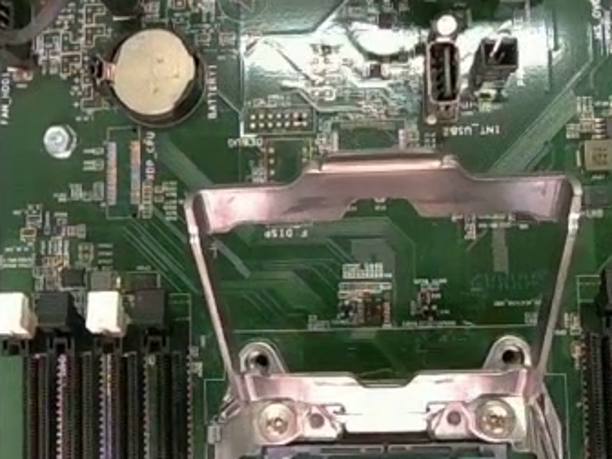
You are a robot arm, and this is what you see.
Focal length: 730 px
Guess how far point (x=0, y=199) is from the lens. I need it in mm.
172

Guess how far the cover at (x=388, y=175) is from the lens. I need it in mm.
154

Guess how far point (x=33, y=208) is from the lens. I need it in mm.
171

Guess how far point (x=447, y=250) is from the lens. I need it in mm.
161

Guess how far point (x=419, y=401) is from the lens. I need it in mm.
151

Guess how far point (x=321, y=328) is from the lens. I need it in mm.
162

